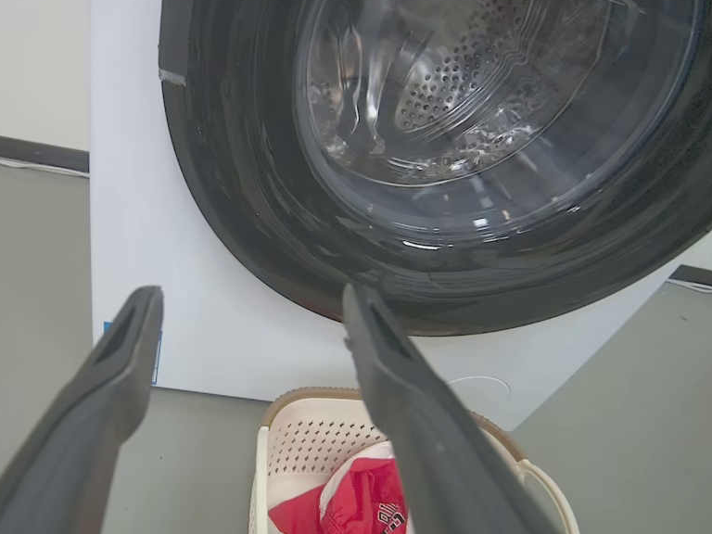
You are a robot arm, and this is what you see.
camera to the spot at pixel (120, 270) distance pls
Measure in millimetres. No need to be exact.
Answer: 430 mm
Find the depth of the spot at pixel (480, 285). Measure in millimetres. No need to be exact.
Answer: 503 mm
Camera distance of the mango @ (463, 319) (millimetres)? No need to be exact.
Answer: not in the image
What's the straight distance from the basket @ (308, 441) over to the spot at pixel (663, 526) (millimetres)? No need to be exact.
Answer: 584 mm
